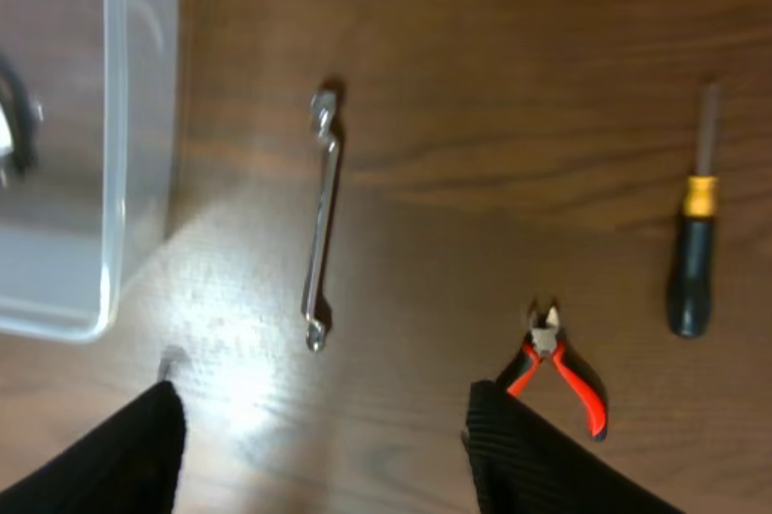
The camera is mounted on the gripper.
The wrench @ (324,99) — how far ahead of the fingertips along the approach axis (cm)? Just the number.
21.8
How far is the screwdriver in front of your fingers, counting only the direction they point (cm)? Just the number.
17.6
teleop check: sideways distance from claw to the screwdriver (cm)? Just the number. Count right as positive.
+21.4
Looking through the wrist camera, do I go up or down to face the wrench @ (324,99) head-on?
up
